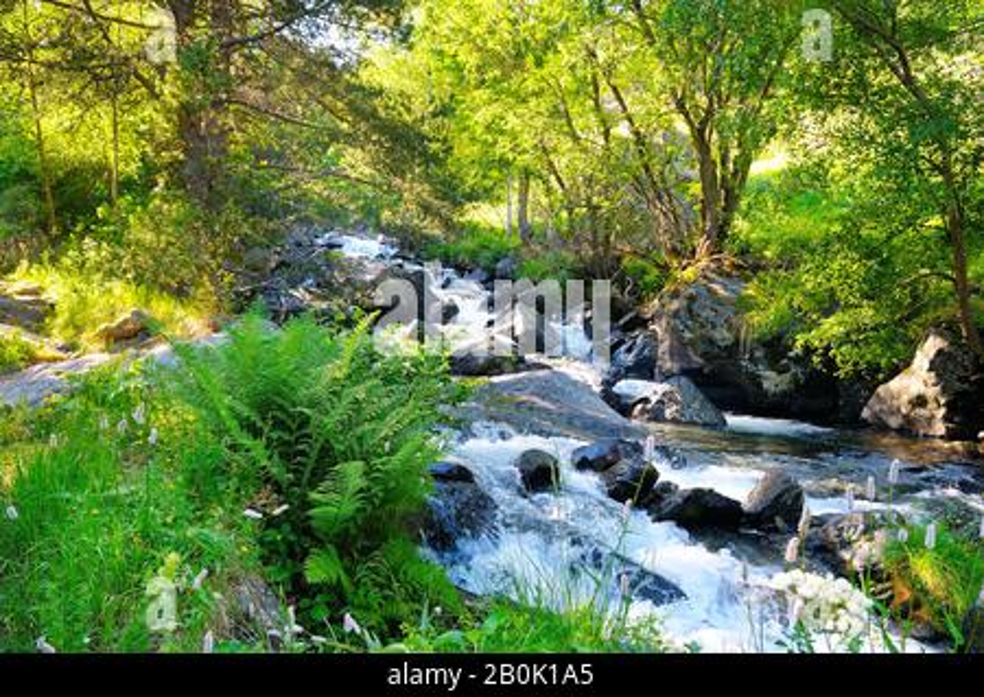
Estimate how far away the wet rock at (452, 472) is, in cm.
711.7
